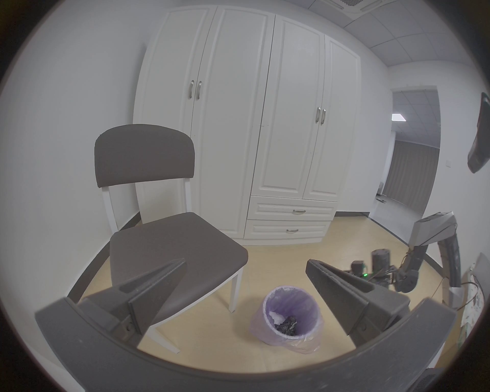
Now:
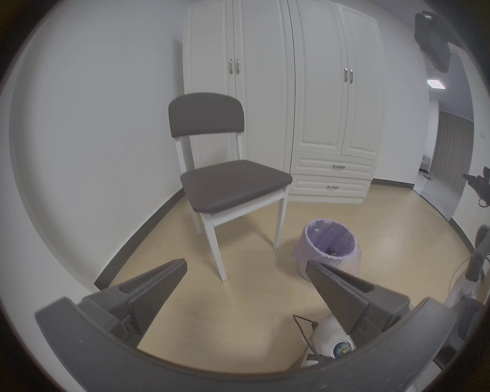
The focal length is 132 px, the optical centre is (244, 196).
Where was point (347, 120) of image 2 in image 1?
[312, 164]
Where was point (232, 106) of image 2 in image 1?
[182, 147]
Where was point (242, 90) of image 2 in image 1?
[199, 121]
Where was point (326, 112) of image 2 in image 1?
[291, 155]
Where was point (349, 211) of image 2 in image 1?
[308, 253]
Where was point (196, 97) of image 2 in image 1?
[132, 132]
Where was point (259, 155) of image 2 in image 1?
[213, 198]
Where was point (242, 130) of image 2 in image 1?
[191, 176]
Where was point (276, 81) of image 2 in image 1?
[240, 115]
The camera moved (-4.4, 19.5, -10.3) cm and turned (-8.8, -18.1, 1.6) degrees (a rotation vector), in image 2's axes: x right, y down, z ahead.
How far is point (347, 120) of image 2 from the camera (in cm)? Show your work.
Match in image 1: (312, 164)
Lens distortion: too large to triangulate
Depth by eye ≈ 72.5 cm
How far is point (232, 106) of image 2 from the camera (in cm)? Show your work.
Match in image 1: (182, 147)
Lens distortion: too large to triangulate
Depth by eye ≈ 60.9 cm
